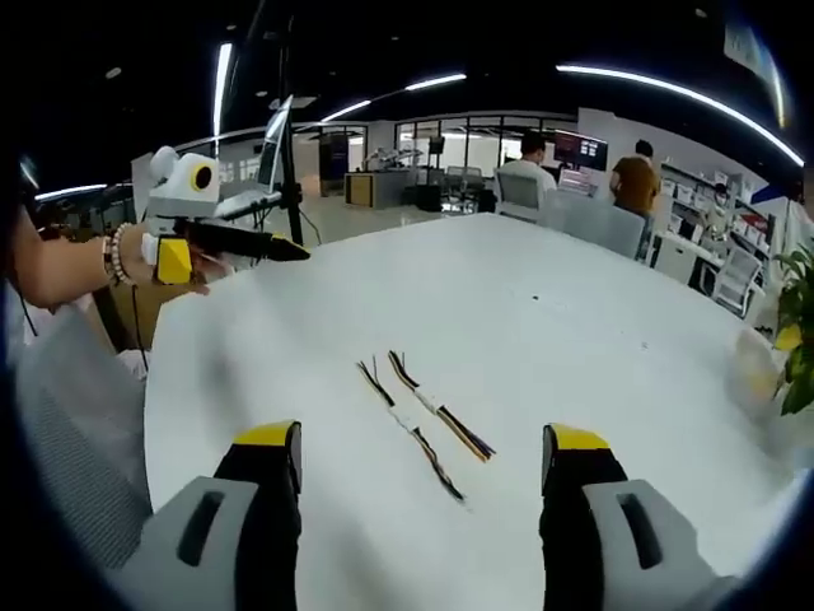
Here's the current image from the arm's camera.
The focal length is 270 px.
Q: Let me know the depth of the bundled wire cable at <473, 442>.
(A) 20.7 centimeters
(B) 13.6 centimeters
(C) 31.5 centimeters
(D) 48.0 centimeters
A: (A) 20.7 centimeters
